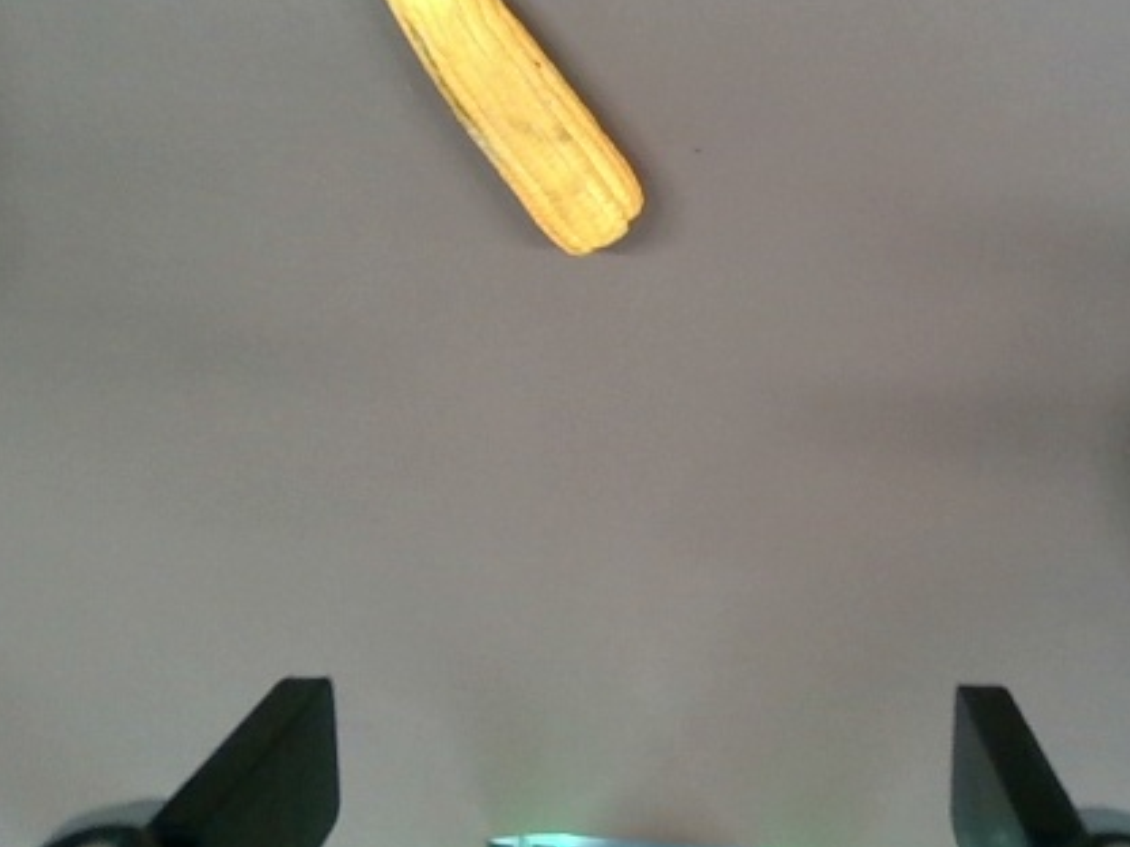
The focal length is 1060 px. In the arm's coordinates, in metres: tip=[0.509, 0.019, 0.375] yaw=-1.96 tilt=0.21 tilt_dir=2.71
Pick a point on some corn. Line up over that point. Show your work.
Corn: at (509, 93)
Spot straight below the gripper: (699, 205)
Error right in the picture ≈ -0.081 m
Error up in the picture ≈ 0.060 m
Picture right, in the arm's axes = (cos(yaw), sin(yaw)) = (cos(-1.96), sin(-1.96)) = (-0.379, -0.925)
Picture up, in the arm's axes = (-sin(yaw), cos(yaw)) = (0.925, -0.379)
Move = error right × picture right + error up × picture up = -0.081 × (-0.379, -0.925) + 0.060 × (0.925, -0.379) = (0.086, 0.052) m
New position = tip + move = (0.509, 0.019) + (0.086, 0.052) = (0.595, 0.071) m
Length of the move = √(0.086² + 0.052²) = 0.100 m
Lined up to begin with (within 0.02 m)? 0.100 ≥ 0.02, so no
